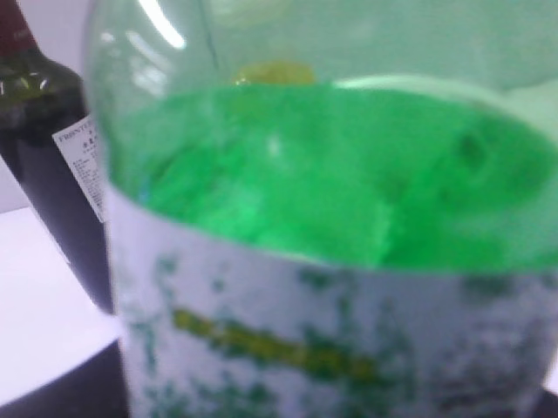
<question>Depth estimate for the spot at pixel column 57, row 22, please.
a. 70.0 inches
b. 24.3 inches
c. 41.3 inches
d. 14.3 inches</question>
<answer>d.</answer>
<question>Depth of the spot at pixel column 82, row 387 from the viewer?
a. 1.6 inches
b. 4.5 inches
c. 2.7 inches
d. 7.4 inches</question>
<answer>c.</answer>
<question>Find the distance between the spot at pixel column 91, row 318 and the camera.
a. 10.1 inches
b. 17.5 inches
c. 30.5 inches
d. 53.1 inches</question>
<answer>a.</answer>
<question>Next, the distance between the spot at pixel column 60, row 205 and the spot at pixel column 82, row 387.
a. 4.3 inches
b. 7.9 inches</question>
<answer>b.</answer>
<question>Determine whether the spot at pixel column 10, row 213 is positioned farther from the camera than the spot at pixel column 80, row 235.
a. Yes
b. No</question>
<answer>a.</answer>
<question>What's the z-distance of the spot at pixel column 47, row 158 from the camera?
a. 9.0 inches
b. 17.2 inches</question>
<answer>a.</answer>
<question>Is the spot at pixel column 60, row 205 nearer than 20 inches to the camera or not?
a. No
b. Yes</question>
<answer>b.</answer>
